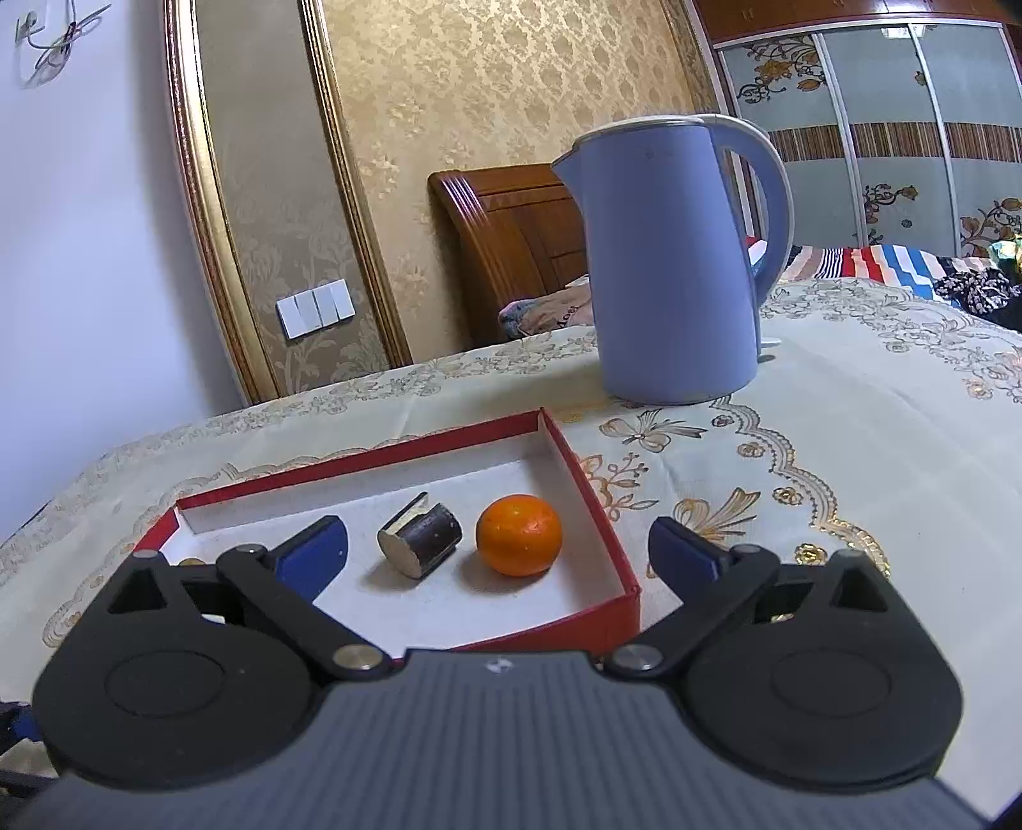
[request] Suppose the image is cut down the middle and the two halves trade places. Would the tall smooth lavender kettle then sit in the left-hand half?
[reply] yes
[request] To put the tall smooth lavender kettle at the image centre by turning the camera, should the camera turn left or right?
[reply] right
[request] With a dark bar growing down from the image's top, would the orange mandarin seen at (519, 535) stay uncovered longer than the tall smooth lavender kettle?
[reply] yes
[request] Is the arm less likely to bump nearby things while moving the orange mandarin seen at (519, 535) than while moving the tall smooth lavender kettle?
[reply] yes
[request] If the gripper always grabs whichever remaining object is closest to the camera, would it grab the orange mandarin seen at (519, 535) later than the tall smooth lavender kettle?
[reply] no
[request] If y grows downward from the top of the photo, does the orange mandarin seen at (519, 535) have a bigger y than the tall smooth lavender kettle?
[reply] yes
